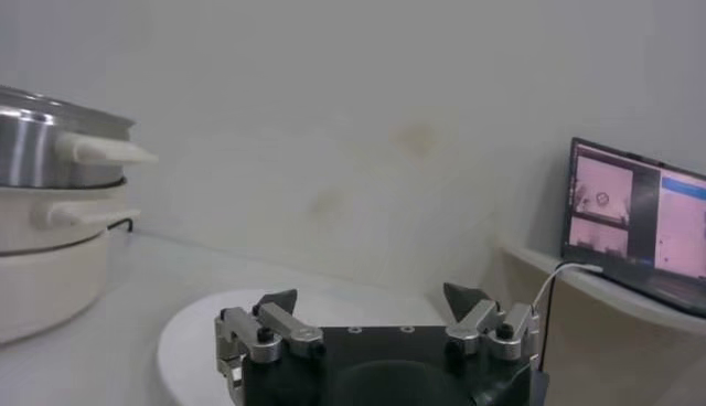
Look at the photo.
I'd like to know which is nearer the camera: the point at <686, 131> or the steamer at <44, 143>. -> the steamer at <44, 143>
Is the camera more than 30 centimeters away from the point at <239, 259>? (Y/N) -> Y
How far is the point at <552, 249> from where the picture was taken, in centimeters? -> 83 centimeters
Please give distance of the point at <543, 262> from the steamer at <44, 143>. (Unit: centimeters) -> 74 centimeters
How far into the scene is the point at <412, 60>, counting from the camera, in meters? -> 0.72 meters
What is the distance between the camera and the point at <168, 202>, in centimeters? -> 71 centimeters
